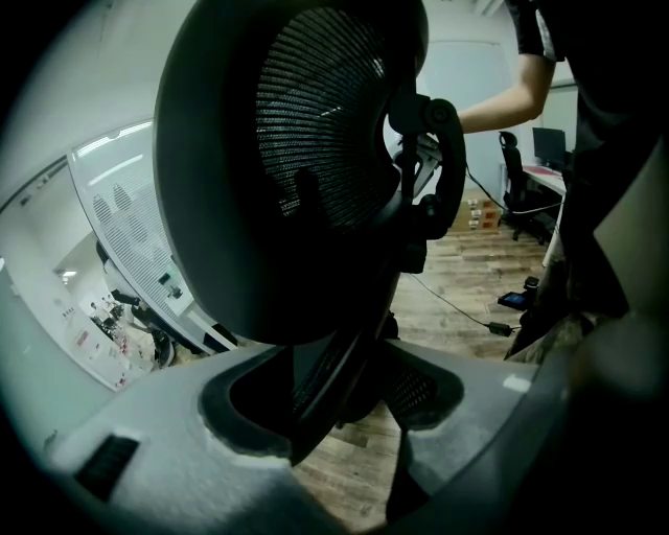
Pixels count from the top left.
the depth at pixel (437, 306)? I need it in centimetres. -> 107.6 centimetres
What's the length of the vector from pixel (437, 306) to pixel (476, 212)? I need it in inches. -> 53.7 inches
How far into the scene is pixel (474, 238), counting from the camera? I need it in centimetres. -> 147.9 centimetres
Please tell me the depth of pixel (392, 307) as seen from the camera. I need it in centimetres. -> 121.5 centimetres
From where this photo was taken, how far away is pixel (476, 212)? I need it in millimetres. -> 1461 millimetres
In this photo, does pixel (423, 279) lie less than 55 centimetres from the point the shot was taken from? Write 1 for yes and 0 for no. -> 0
